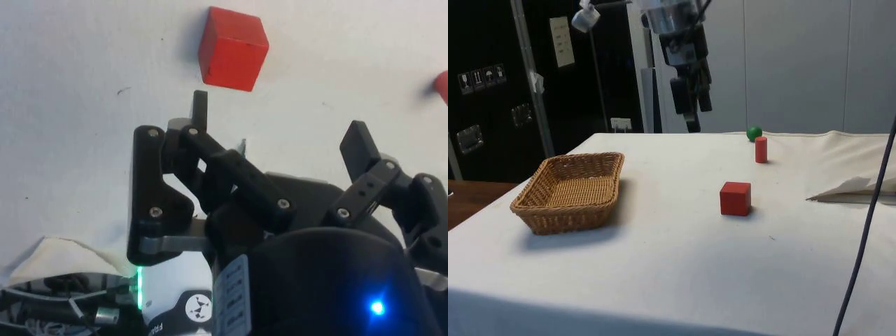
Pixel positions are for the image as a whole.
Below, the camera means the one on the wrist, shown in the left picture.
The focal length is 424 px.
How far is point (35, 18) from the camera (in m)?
0.377
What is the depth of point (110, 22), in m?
0.388
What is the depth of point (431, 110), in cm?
52.6
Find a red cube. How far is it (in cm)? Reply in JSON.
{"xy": [232, 50], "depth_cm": 36.8}
